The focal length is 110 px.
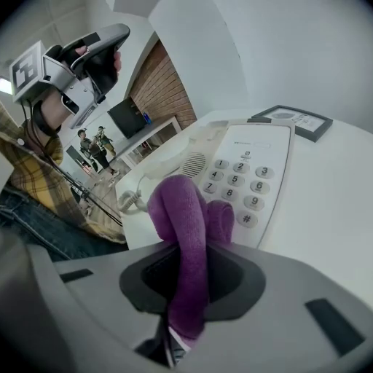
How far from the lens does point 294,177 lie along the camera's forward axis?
0.127 meters

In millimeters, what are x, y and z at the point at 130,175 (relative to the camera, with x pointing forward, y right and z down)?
(401, -214, -42)

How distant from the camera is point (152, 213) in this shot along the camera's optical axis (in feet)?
0.334

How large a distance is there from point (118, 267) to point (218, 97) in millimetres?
662

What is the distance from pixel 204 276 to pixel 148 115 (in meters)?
2.408

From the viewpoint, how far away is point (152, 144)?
3.264 m

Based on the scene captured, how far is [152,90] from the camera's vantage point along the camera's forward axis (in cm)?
115.2

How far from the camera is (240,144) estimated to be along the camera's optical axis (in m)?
0.144

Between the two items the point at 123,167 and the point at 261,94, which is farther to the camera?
the point at 123,167

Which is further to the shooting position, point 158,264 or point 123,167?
point 123,167

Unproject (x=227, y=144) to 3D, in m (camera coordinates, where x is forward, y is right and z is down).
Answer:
(0.159, 0.064, -0.067)

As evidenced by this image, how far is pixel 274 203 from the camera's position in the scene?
91 mm

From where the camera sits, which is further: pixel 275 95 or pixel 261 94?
pixel 261 94

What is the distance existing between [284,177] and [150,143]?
3.664 m

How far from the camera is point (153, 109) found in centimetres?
154.9

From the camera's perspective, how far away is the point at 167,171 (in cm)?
26.2

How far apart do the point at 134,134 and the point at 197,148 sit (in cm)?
174.0
